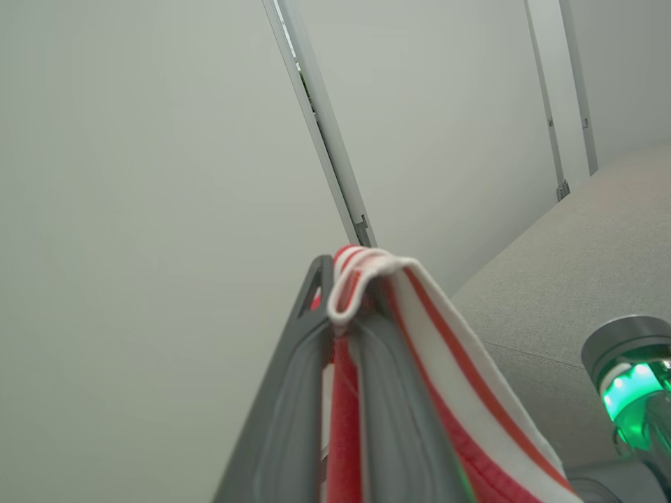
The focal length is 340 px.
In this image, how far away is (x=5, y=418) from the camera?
1.516 feet

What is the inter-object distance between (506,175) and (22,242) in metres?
1.255

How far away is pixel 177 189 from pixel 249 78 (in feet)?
0.824

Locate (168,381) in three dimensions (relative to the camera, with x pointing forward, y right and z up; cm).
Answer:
(58.3, -27.7, -21.6)

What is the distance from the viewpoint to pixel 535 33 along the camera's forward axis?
1186mm

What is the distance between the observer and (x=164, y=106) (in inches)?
21.94

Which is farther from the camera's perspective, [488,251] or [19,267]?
[488,251]

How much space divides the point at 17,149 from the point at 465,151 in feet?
3.322

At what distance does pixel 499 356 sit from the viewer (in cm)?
48.4

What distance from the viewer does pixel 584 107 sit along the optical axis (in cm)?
117.4

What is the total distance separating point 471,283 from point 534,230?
214 millimetres

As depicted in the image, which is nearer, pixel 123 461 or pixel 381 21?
pixel 123 461

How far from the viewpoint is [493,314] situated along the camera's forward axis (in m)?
0.531

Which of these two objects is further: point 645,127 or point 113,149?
point 645,127

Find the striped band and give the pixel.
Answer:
(433, 363)

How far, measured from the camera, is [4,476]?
0.462 meters

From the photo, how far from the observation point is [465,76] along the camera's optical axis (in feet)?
3.237

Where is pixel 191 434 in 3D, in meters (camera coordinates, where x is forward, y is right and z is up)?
(0.606, -0.248, -0.318)
